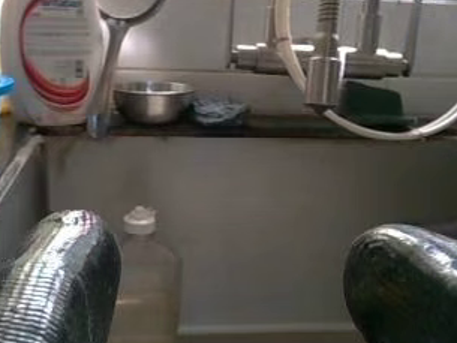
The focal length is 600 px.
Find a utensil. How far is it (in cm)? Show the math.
Location: (147, 104)
Endpoints: (116, 103), (191, 103)
Size in the image = 191 - 116 = 75 px
Real size ~ 7.5 cm
Depth = focal length * real size / size in the image = 600 * 7.5 / 75 = 60.0 cm
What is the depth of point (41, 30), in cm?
55.0
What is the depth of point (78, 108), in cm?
57.8
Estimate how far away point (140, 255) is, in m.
0.566
